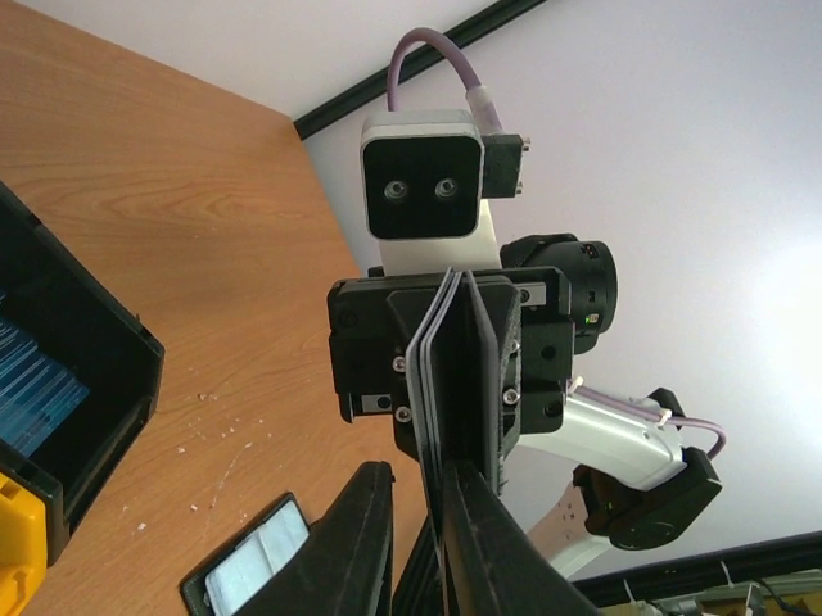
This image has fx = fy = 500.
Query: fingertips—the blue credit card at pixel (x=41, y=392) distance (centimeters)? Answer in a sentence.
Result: The gap between the jaw tips and the blue credit card at pixel (x=41, y=392) is about 30.7 centimetres.
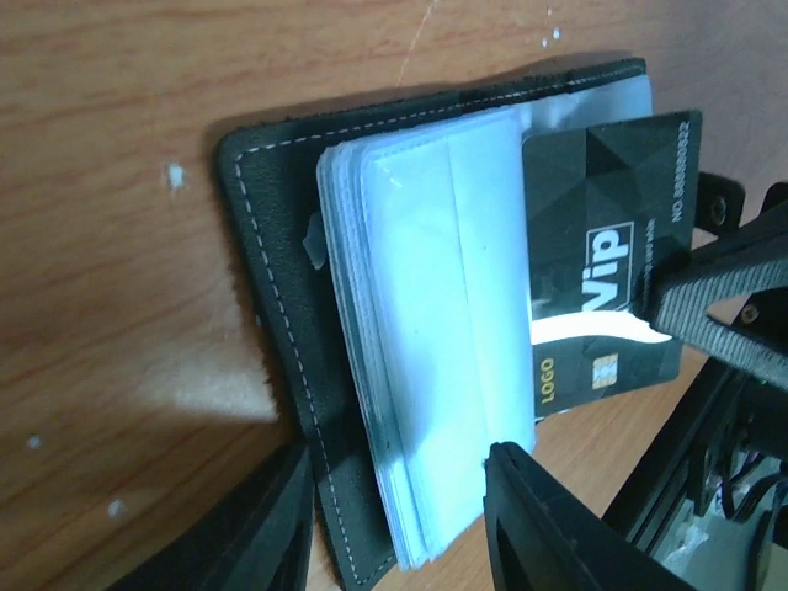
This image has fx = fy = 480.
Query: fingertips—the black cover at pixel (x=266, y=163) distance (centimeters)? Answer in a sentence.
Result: The gap between the jaw tips and the black cover at pixel (x=266, y=163) is about 6.3 centimetres.
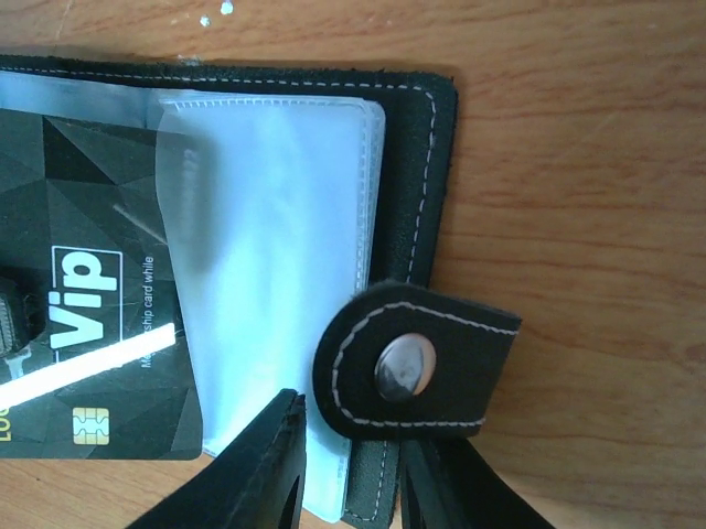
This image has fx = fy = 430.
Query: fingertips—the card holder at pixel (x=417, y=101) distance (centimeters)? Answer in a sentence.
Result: The gap between the jaw tips and the card holder at pixel (x=417, y=101) is about 6.5 centimetres.
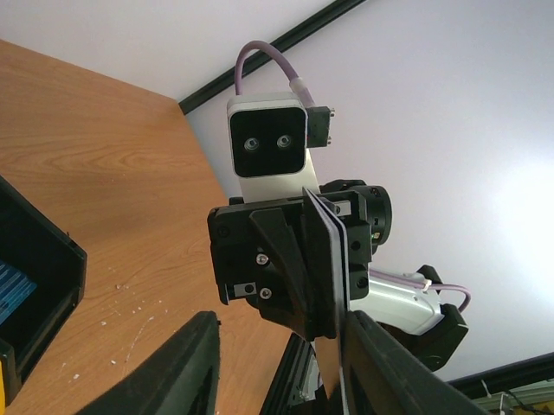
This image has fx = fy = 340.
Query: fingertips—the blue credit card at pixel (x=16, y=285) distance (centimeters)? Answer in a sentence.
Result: The gap between the jaw tips and the blue credit card at pixel (x=16, y=285) is about 33.2 centimetres.
